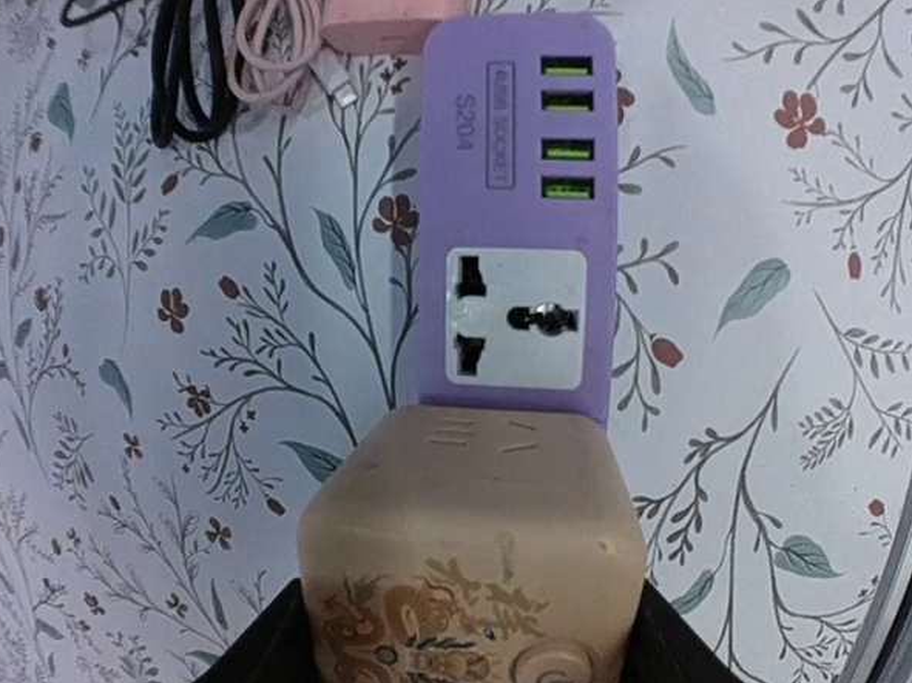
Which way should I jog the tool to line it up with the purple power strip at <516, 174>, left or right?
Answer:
right
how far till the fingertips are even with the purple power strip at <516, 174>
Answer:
about 6.5 cm
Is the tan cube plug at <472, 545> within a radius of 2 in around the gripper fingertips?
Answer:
yes
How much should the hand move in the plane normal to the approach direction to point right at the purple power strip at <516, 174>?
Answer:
right: 1.2 cm / up: 7.1 cm
